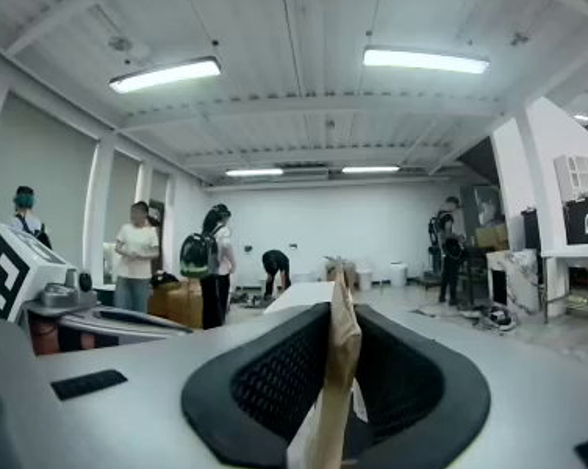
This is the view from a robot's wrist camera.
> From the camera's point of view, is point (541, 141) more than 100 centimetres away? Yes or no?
yes
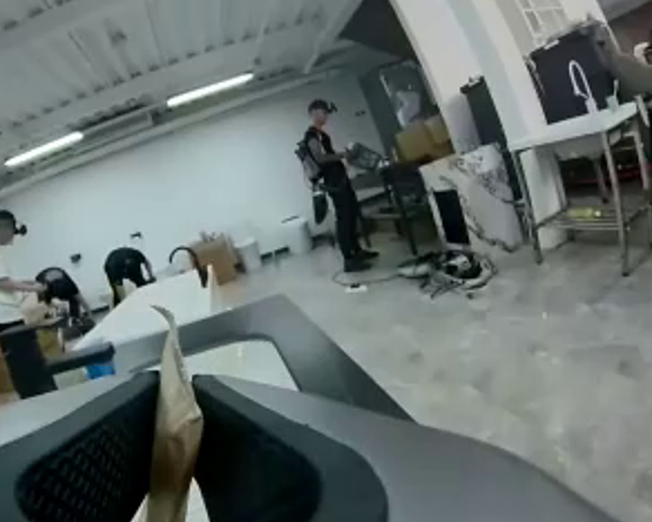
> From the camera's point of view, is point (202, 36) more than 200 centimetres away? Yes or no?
yes
